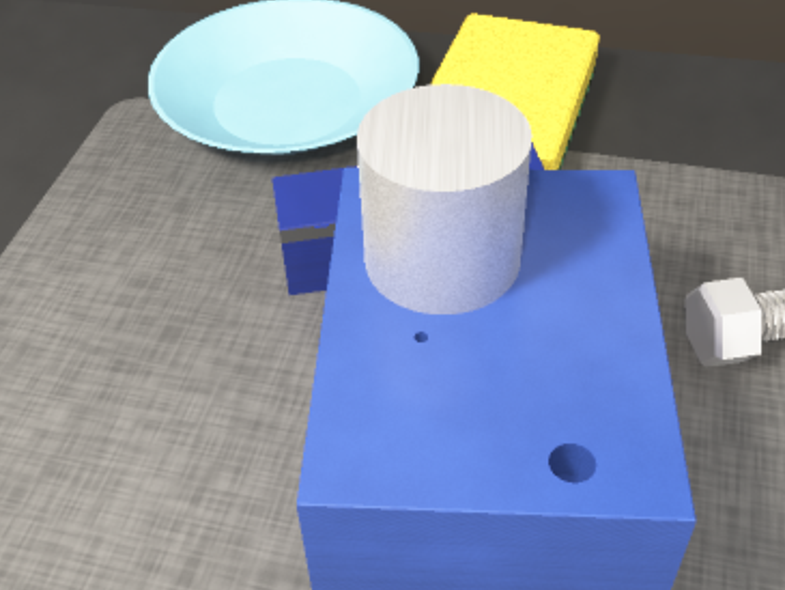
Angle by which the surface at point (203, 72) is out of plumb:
56 deg
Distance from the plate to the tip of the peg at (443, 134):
0.052 metres
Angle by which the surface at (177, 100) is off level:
38 deg
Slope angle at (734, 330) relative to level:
60 deg
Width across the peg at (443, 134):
0.053 metres
